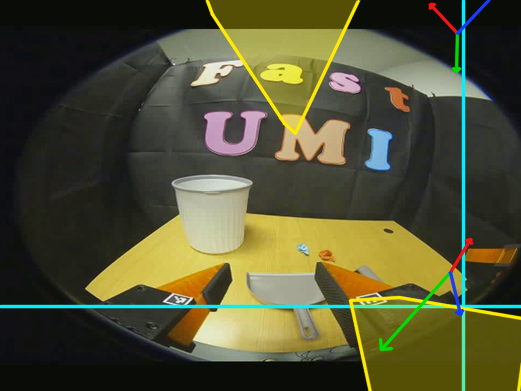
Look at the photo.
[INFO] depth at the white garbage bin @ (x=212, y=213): 41.2cm
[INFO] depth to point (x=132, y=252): 38.8cm
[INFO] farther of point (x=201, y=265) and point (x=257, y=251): Point (x=257, y=251)
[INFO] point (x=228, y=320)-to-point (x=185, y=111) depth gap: 45.6cm
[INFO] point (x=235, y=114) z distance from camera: 69.0cm
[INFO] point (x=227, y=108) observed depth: 68.4cm
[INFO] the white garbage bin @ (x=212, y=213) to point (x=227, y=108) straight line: 56.6cm
